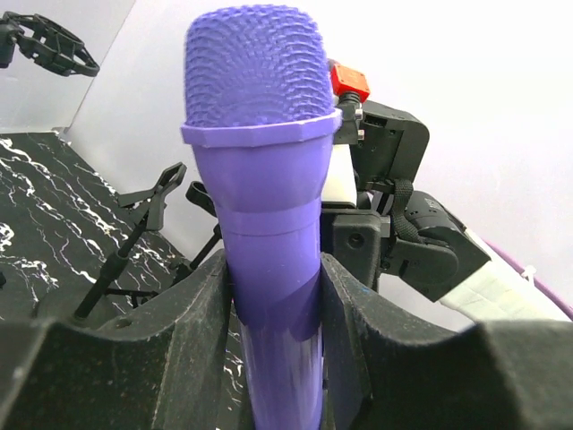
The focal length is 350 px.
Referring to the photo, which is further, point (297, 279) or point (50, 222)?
point (50, 222)

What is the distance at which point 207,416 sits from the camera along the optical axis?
0.085 meters

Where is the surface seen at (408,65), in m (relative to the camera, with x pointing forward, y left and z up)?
(0.569, -0.211, 0.248)

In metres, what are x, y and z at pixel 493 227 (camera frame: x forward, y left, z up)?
(0.594, -0.365, -0.016)

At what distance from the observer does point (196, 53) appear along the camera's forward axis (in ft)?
0.297

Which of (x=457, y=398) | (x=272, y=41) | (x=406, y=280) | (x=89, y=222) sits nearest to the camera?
(x=457, y=398)

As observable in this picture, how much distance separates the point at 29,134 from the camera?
696mm

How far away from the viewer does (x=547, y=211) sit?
566mm

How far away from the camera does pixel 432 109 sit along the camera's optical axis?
575mm

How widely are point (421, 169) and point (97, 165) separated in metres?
0.668

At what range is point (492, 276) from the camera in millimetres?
275

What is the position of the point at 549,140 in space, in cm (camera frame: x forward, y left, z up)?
(54.1, -42.0, 12.1)

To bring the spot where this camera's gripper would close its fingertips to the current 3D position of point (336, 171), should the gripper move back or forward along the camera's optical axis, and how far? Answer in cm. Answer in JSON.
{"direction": "forward", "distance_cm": 3.2}

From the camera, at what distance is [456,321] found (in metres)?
0.661

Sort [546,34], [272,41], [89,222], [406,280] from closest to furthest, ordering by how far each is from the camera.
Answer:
[272,41] < [406,280] < [546,34] < [89,222]

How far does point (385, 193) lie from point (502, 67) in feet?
1.447

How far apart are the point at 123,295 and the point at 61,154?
0.352 meters

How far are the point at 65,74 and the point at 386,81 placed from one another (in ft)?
1.531

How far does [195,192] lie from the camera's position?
43.1cm

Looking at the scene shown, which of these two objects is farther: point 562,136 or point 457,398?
point 562,136

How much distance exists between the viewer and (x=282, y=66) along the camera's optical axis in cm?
8.9

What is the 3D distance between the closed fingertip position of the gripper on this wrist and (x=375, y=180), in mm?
129

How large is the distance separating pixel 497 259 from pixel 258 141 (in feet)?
0.869

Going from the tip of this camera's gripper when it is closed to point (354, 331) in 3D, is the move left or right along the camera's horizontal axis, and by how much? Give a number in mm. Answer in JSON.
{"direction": "right", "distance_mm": 18}

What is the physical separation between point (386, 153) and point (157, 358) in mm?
222

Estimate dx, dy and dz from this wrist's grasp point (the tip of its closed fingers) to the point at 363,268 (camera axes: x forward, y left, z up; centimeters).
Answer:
(1.9, -4.2, -0.6)

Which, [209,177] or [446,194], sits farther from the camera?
[446,194]
